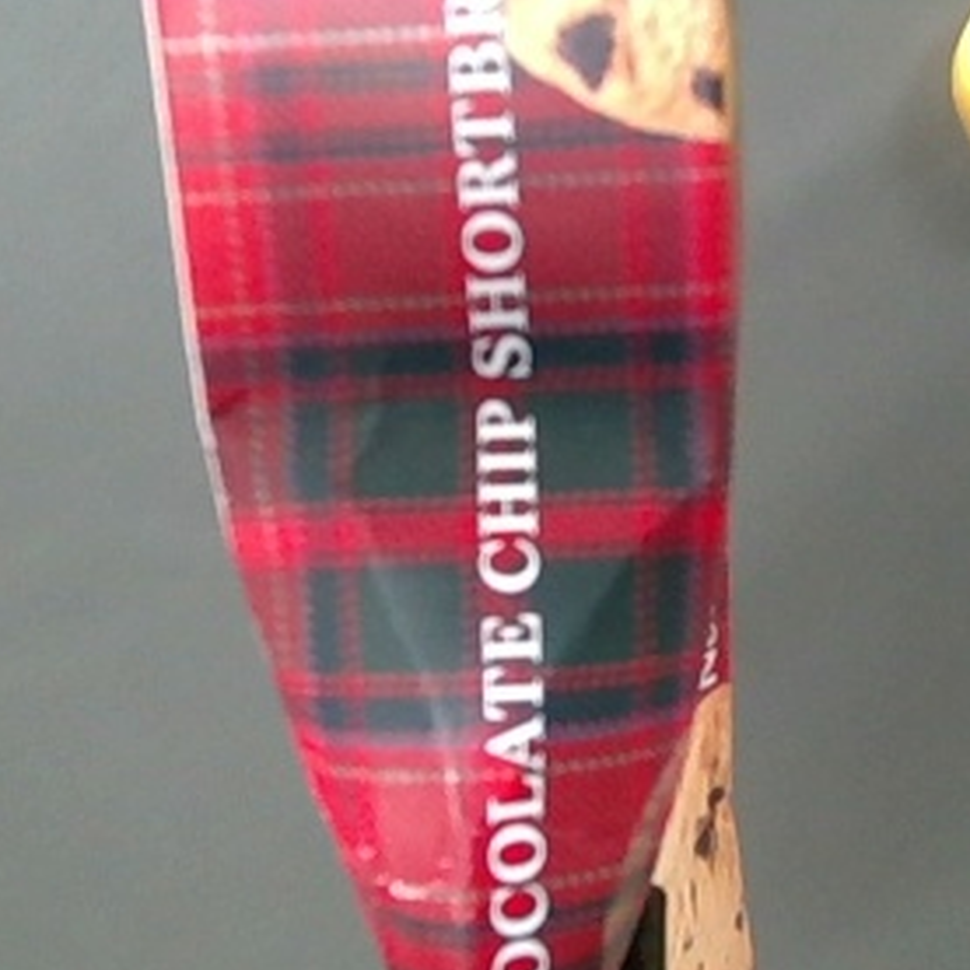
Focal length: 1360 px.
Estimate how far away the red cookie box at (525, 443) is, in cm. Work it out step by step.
Physical span ≈ 3.1 cm
Opposite edges: (213, 462), (730, 431)
Span in pixels = √((730 − 213)² + (462 − 431)²) = 518 px
Distance = focal length × physical span ÷ span in pixels = 1360 × 3.1 ÷ 518 = 8.1 cm
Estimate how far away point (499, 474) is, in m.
0.080
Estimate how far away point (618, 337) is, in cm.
8.0
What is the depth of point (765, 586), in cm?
52.7
